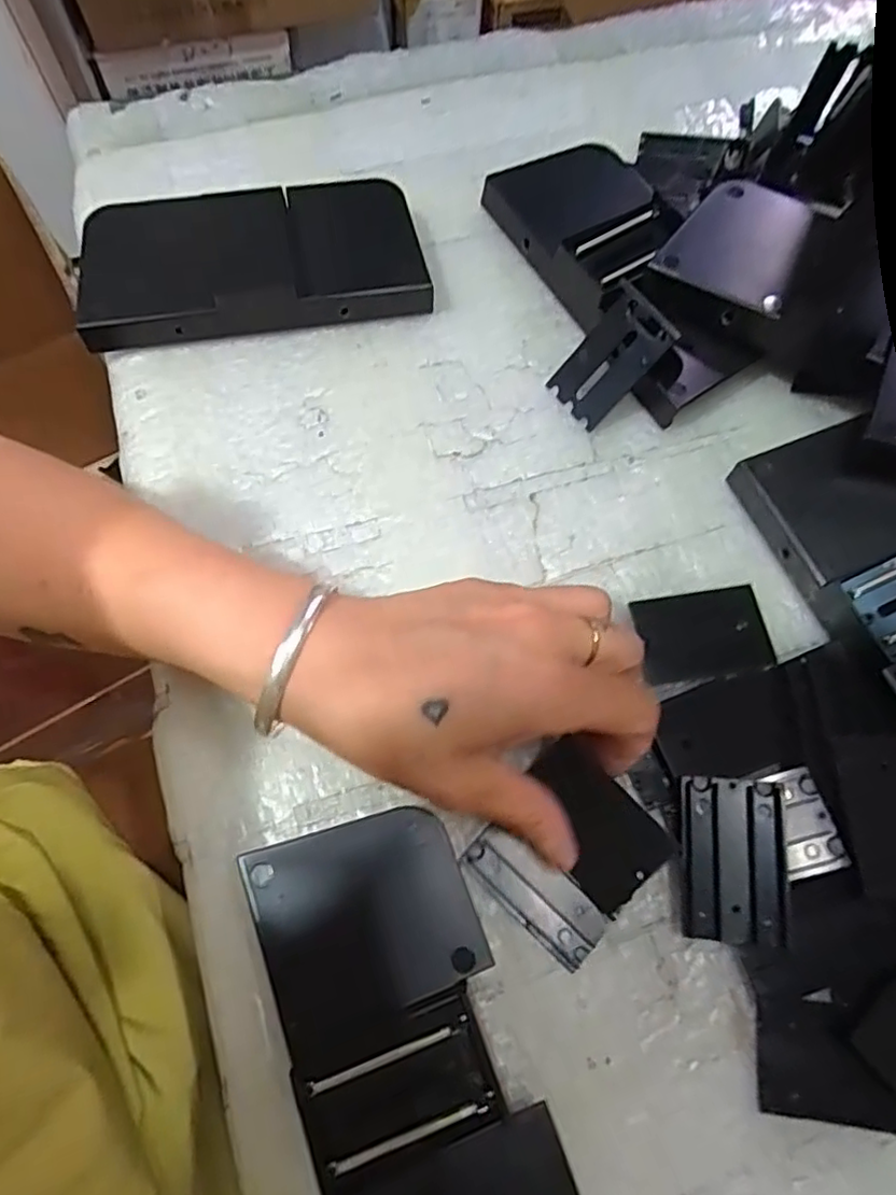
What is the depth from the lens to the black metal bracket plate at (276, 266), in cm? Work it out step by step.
Opposite edges: (79, 284), (422, 247)
True size parallel to the image plane ≈ 17.3 cm
Apparent size = √((422 - 79)² + (284 - 247)²) = 345 px
Focal length ≈ 670 px
Distance = focal length × true size / apparent size = 670 × 17.3 / 345 = 33.6 cm
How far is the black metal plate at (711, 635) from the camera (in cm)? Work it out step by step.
Opposite edges: (644, 647), (765, 623)
True size parallel to the image plane ≈ 5.2 cm
Apparent size = √((765 - 644)² + (647 - 623)²) = 123 px
Distance = focal length × true size / apparent size = 670 × 5.2 / 123 = 28.3 cm
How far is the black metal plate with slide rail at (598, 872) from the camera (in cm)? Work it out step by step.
Opposite edges: (619, 783), (510, 915)
True size parallel to the image plane ≈ 6.3 cm
Apparent size = √((619 - 510)² + (915 - 783)²) = 171 px
Distance = focal length × true size / apparent size = 670 × 6.3 / 171 = 24.7 cm
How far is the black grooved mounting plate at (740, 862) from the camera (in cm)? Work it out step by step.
Opposite edges: (732, 779), (735, 948)
True size parallel to the image plane ≈ 6.0 cm
Apparent size = √((735 - 732)² + (948 - 779)²) = 169 px
Distance = focal length × true size / apparent size = 670 × 6.0 / 169 = 23.8 cm
